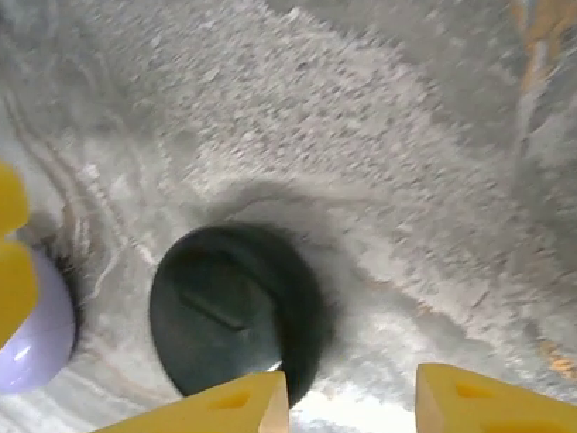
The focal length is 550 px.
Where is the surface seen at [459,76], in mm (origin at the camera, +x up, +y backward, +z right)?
(29, -111, 36)

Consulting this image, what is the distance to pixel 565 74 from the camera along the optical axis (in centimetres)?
10.0

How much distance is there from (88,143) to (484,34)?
0.418 ft

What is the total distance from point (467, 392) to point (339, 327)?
5.9 centimetres

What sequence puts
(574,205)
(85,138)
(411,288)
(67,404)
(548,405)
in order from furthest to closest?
(67,404) → (85,138) → (411,288) → (574,205) → (548,405)

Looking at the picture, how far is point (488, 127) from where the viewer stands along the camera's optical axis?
0.110 meters

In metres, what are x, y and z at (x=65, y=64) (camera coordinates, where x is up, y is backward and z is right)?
(0.049, -0.182, -0.071)

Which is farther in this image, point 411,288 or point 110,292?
point 110,292

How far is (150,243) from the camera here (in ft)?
0.560

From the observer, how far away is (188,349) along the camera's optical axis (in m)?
0.139

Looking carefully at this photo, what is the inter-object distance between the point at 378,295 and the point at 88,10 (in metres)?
0.125

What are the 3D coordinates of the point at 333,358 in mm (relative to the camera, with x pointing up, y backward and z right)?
(-35, -139, 11)

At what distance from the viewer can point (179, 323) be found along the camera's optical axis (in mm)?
141

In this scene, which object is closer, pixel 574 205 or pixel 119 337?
pixel 574 205

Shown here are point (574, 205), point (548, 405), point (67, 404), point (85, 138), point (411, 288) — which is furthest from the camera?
point (67, 404)

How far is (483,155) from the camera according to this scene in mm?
111

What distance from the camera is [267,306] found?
12.6cm

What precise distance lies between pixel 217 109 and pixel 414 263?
0.067m

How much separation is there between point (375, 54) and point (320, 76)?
0.050ft

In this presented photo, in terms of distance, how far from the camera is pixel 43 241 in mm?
201

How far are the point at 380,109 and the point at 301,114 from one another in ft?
0.070

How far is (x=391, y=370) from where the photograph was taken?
0.130 metres
